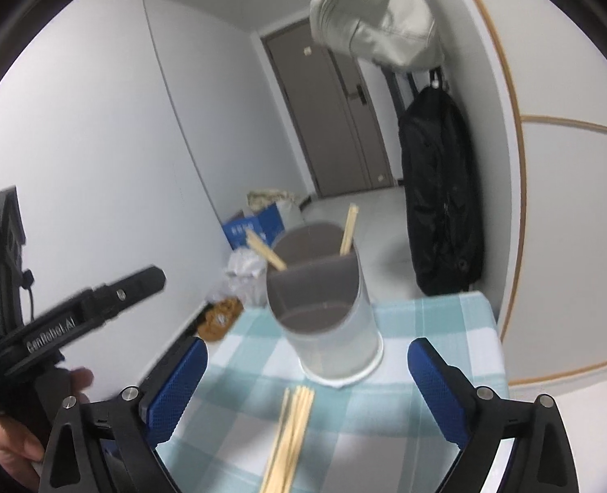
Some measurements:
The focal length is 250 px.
Question: Please report the distance between the lens and point (415, 405).
Answer: Approx. 0.213 m

Question: Check whether the distance from the camera to point (488, 208) exceeds 0.7 m.
Answer: No

Question: I'm trying to figure out if point (427, 302) or point (152, 90) is closer to the camera. Which?
Answer: Point (427, 302)

Question: How much distance separates the camera from point (120, 383)?
Answer: Approx. 0.765 m

Question: Is point (333, 249) farther from the camera than point (358, 106), or is it the other way around?
Answer: Point (358, 106)

Question: From point (427, 302), how far is point (152, 90)?
Answer: Approx. 1.619 m

Question: Estimate the distance that separates point (488, 208) and point (358, 106).
Answer: Approx. 2.187 m

Question: How far apart, point to point, are point (333, 249) and point (120, 383)?
Answer: Approx. 1.130 m

